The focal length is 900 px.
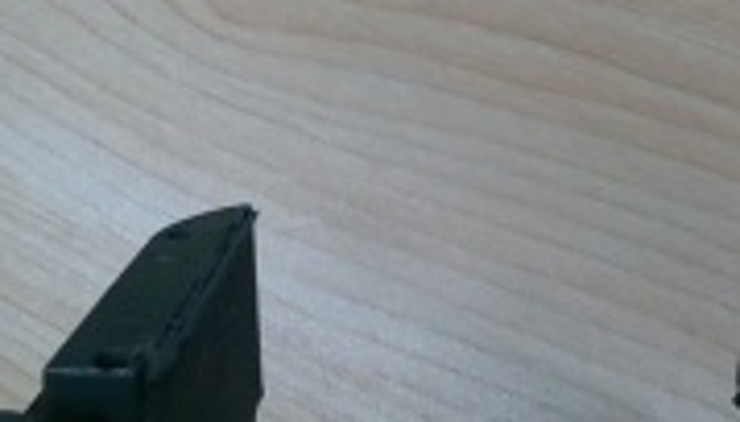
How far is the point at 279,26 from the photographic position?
17.8 cm

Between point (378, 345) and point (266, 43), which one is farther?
point (266, 43)

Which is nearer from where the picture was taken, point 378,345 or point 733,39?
point 378,345

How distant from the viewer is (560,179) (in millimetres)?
158

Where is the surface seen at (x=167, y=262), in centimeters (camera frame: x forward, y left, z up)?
(8.9, 1.9, -0.5)

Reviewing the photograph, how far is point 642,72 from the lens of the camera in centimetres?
16.7

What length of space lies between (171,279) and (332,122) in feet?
0.28

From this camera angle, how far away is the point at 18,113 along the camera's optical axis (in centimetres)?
17.2

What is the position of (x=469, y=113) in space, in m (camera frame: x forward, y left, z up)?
(0.166, -0.019, 0.018)

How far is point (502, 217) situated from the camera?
0.16 m

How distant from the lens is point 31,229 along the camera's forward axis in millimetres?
161

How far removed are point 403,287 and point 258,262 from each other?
2.5cm

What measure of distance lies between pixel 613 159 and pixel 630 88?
16 millimetres

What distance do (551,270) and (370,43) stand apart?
0.06 metres

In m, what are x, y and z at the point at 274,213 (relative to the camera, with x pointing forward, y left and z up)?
(0.159, 0.016, 0.000)

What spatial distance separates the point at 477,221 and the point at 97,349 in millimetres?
93

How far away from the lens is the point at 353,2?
17.9cm

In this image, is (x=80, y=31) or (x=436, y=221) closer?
(x=436, y=221)

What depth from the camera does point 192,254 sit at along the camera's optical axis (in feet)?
0.30

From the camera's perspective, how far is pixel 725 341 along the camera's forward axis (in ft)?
0.47

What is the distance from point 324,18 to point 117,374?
0.395 feet
